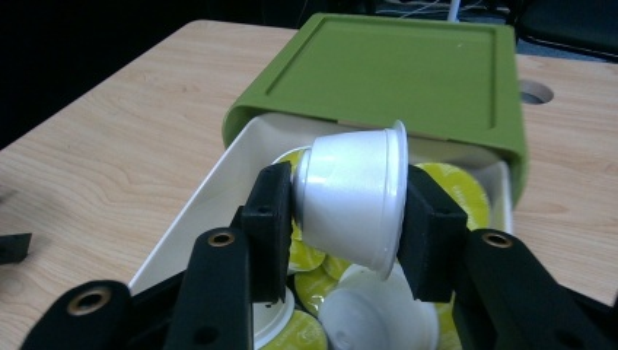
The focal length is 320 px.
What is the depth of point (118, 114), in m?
0.402
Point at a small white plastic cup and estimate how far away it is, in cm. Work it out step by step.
Position in the image: (350, 177)
Opposite edges: (295, 192), (404, 200)
Apparent span = sqrt((404 - 295)^2 + (200 - 192)^2) = 109 px
Physical span: about 3.1 cm
Depth = focal length * physical span / apparent span = 320 * 3.1 / 109 = 9.1 cm
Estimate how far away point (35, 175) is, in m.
0.339
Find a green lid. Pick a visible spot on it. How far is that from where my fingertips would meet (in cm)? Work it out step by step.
Where the fingertips would meet: at (333, 193), depth: about 11.2 cm
Green lid: at (369, 70), depth: about 18.7 cm
Ahead = object depth - fingertip depth = 18.7 - 11.2 = 7.5 cm
Right of the fingertips: about 2.7 cm
Down from the fingertips: about -6.8 cm
Straight-line distance = sqrt(ahead^2 + right^2 + down^2) = sqrt(7.5^2 + 2.7^2 + (-6.8)^2) = 10.5 cm
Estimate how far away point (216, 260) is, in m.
0.063
